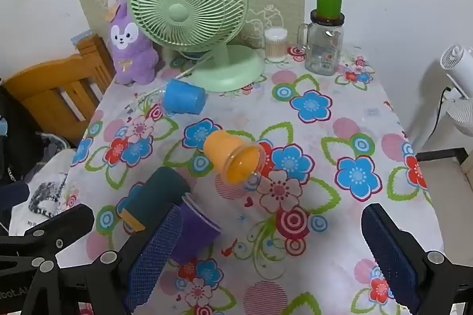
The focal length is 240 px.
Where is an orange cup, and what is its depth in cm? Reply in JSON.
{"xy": [233, 156], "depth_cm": 33.3}
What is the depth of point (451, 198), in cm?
105.2
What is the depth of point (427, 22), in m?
0.56
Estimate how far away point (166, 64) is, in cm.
61.1
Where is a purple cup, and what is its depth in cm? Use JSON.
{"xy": [196, 235], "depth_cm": 28.2}
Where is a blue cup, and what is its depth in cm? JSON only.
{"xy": [185, 98], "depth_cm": 45.1}
